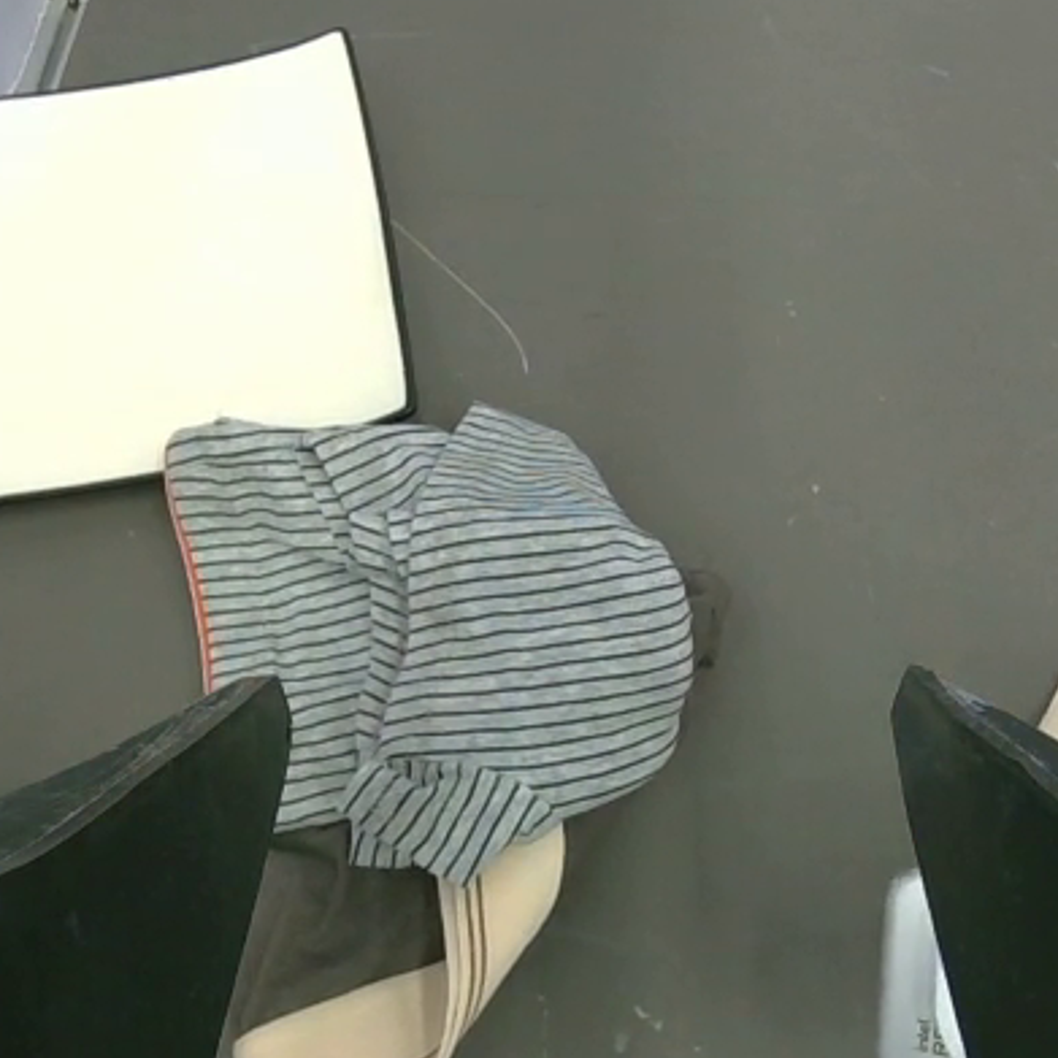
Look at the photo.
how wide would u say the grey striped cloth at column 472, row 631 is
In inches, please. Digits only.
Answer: 6.6
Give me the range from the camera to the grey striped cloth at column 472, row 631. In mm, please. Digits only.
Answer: 334
